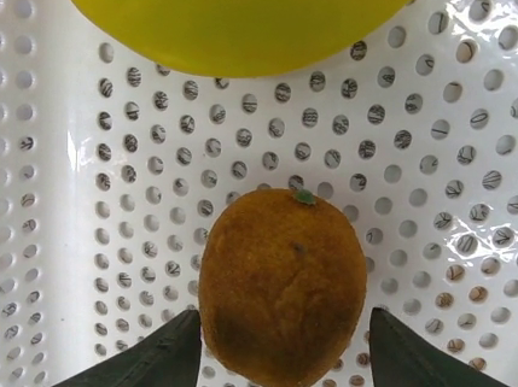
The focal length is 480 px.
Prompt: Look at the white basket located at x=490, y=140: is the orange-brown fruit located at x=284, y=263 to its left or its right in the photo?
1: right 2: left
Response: 2

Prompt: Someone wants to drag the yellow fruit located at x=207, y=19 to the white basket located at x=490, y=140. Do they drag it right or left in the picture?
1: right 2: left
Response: 1

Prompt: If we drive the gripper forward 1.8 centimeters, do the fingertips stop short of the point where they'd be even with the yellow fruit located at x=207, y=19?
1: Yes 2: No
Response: 1

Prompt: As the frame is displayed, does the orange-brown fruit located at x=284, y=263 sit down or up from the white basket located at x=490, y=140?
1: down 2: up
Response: 1

